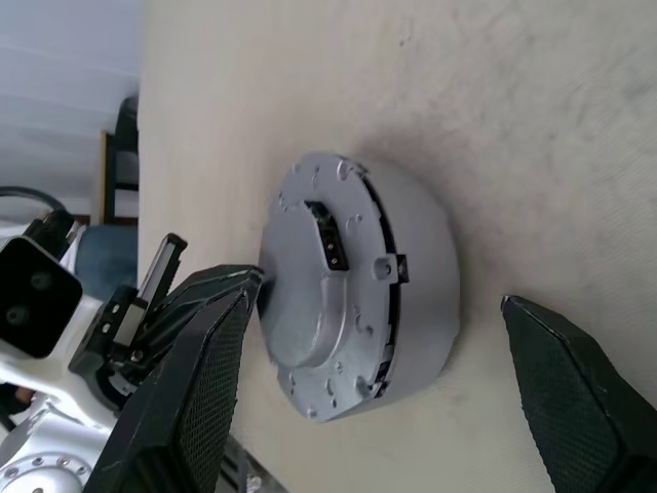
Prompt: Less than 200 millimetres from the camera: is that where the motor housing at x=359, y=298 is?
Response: Yep

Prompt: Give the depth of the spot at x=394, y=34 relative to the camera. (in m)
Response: 0.143

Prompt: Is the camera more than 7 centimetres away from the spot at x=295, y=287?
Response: Yep

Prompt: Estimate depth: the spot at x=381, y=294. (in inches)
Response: 3.8

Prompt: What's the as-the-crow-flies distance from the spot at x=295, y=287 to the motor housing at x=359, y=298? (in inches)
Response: 1.0

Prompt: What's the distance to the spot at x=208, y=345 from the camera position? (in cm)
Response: 7.4

